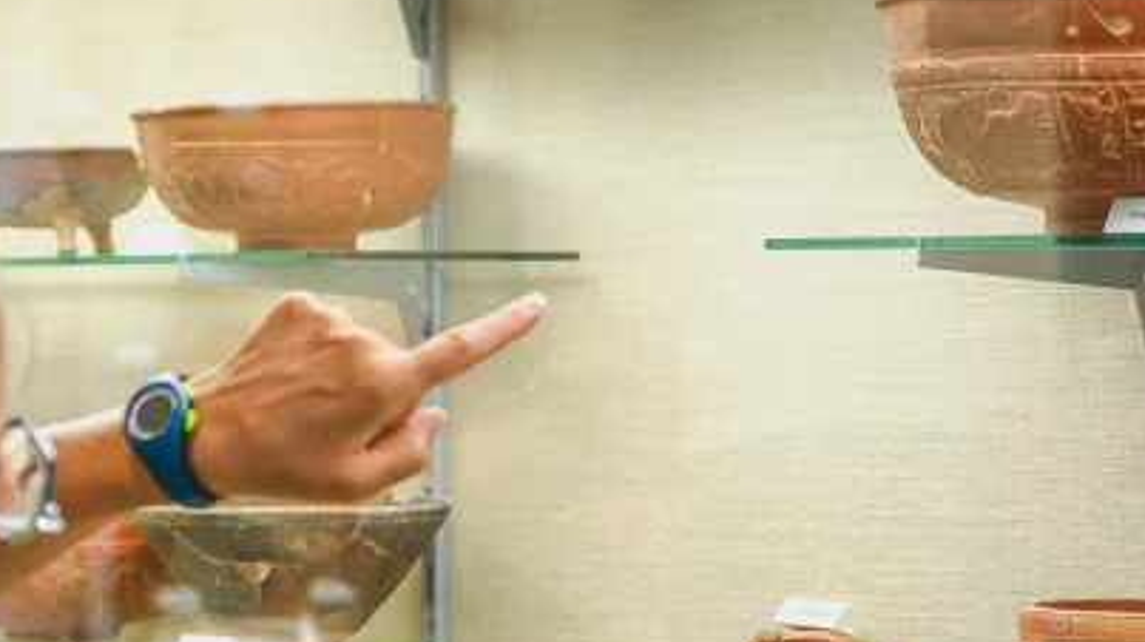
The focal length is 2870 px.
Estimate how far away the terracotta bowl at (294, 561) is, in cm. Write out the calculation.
Endpoints: (136, 522), (451, 510)
Physical size ≈ 32.3 cm
Apparent size = √((451 - 136)² + (522 - 510)²) = 315 px
Distance = focal length × physical size / apparent size = 2870 × 32.3 / 315 = 294.3 cm
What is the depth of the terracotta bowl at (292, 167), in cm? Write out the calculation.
Endpoints: (139, 157), (452, 151)
Physical size ≈ 31.6 cm
Apparent size = √((452 - 139)² + (157 - 151)²) = 313 px
Distance = focal length × physical size / apparent size = 2870 × 31.6 / 313 = 289.8 cm
